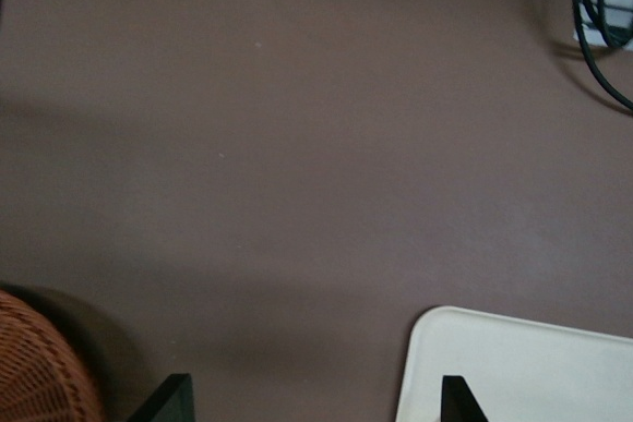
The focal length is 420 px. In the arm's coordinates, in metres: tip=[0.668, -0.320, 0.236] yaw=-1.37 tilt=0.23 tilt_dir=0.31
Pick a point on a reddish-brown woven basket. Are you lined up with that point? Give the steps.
Reddish-brown woven basket: pixel (49, 398)
Spot straight below the gripper: (344, 317)
Gap right in the image ≈ -0.268 m
Gap up in the image ≈ -0.071 m
Image right, in the arm's axes = (cos(yaw), sin(yaw)) = (cos(-1.37), sin(-1.37)) = (0.199, -0.980)
Image up, in the arm's axes = (-sin(yaw), cos(yaw)) = (0.980, 0.199)
Move = gap right * image right + gap up * image up = -0.268 * (0.199, -0.980) + (-0.071) * (0.980, 0.199) = (-0.123, 0.249) m
Goal = tip + move = (0.668, -0.320) + (-0.123, 0.249) = (0.545, -0.071) m
Distance to move = sqrt((-0.123)^2 + 0.249^2) = 0.278 m
Lined up (within 0.02 m)? 0.278 >= 0.02, so no
